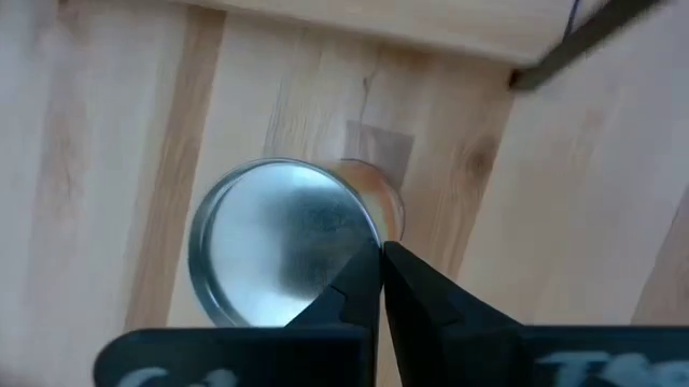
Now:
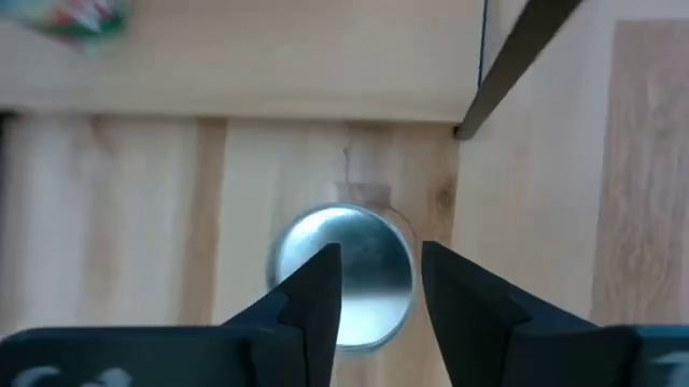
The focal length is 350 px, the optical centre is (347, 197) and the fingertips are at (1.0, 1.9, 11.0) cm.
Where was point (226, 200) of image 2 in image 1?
[211, 120]
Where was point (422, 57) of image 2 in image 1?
out of view
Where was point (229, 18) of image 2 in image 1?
out of view
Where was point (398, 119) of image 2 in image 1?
[447, 43]
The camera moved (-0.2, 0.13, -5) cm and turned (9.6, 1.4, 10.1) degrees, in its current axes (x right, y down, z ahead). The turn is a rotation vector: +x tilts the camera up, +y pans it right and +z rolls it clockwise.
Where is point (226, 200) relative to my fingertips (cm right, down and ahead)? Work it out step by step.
In image 1: (211, 120)
Lens distortion: small
Without the rotation = (211, 120) rotated by (-9.6, -1.4, -10.1) degrees = (197, 204)
Disparity in x = 197 - 226 = -29 px
Pixels from centre = 197 - 347 = -150 px
Depth = (focal length * move right - pixels from centre * move ahead) / disparity = (350 * (-0.2) - (-150) * (-5)) / (-29) = (-70 - 750) / (-29) = -820 / (-29) = 28.3 cm
Right of the camera = (x - centre x) * depth / focal length = (226 - 347) * 28.3 / 350 = -9.8 cm
Down from the camera = (y - centre y) * depth / focal length = (200 - 197) * 28.3 / 350 = 0.2 cm
From the fingertips = (right, down, depth) - fingertips = (-9.8, 0.2, 28.3) - (1.0, 1.9, 11.0) = (-10.8, -1.7, 17.3) cm
Is that point where the fingertips would close? no
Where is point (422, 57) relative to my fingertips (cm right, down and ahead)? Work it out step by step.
In image 1: out of view, so can't triangulate
Estimated depth: about 20.2 cm
Right of the camera = (x - centre x) * depth / focal length = (422 - 347) * 20.2 / 350 = 4.3 cm
Down from the camera = (y - centre y) * depth / focal length = (57 - 197) * 20.2 / 350 = -8.1 cm
From the fingertips = (right, down, depth) - fingertips = (4.3, -8.1, 20.2) - (1.0, 1.9, 11.0) = (3.3, -10.0, 9.2) cm
Is that point where the fingertips would close? no
